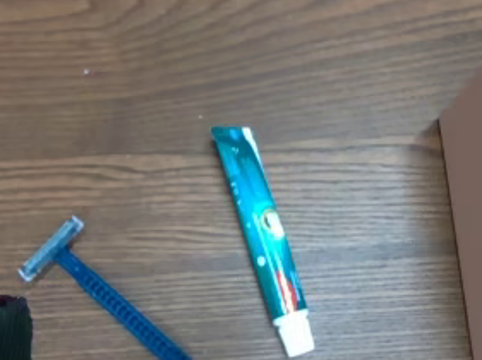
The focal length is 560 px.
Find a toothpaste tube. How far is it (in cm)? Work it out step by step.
Pixel: (266, 242)
Opposite edges: (230, 127), (301, 353)
Size in the image = sqrt((301 - 230)^2 + (353 - 127)^2) = 237 px
True size: about 14.3 cm
Distance = focal length * true size / size in the image = 560 * 14.3 / 237 = 33.8 cm
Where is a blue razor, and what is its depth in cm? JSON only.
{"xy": [57, 252], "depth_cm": 33.0}
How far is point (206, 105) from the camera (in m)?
0.38
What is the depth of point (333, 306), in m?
0.34
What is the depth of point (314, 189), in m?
0.36
